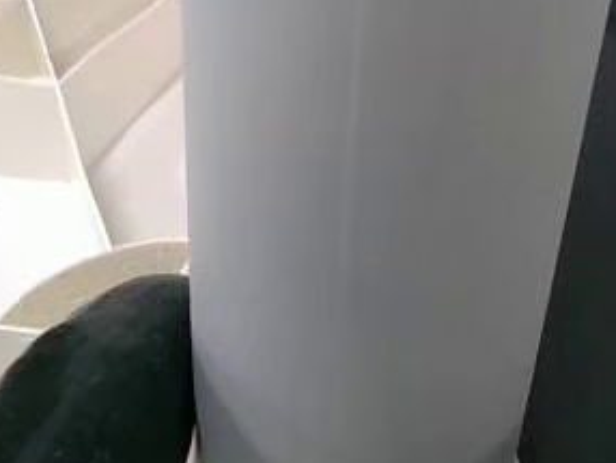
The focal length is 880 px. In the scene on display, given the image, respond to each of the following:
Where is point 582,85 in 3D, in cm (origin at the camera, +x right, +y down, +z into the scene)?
(2.3, -1.2, 7.2)

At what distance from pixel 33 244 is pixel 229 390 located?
0.189 meters

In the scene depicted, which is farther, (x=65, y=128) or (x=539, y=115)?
(x=65, y=128)

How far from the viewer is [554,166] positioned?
74 mm

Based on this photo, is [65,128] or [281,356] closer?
[281,356]

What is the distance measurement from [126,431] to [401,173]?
30 millimetres

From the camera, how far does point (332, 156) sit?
0.067m

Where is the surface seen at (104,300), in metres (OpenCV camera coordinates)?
(-0.019, 0.007, 0.087)

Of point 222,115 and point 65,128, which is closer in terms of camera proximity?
point 222,115

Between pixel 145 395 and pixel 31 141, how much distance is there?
0.719 ft

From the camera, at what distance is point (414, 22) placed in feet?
0.203

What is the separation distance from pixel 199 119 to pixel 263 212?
0.034 feet

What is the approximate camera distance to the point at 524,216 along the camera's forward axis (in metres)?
0.074

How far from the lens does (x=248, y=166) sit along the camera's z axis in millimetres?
72

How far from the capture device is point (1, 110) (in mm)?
278

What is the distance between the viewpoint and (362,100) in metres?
0.065

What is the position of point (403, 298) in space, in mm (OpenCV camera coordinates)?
(8, 6, 72)

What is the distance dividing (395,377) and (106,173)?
22.5 cm

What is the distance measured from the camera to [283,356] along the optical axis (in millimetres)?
77

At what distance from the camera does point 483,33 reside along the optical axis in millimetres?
63
